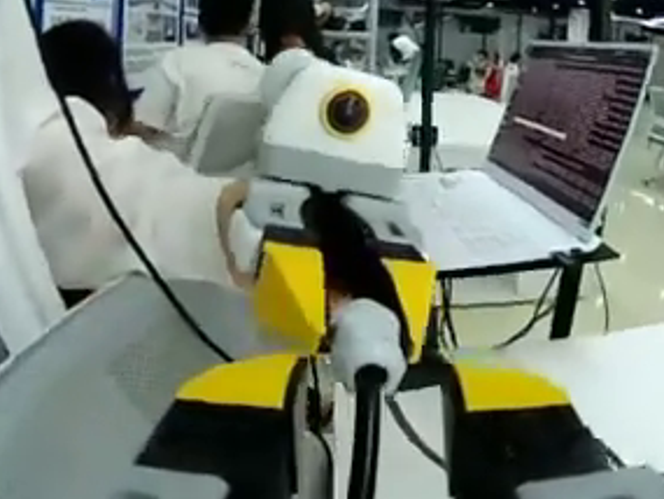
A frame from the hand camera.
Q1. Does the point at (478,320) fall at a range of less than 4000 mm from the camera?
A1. Yep

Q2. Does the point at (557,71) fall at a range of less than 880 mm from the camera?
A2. Yep

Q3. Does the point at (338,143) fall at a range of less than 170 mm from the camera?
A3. Nope

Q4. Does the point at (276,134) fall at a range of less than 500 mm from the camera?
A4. Yep

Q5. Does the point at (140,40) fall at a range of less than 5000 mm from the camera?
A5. Yep

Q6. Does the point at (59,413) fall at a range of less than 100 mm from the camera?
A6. Nope

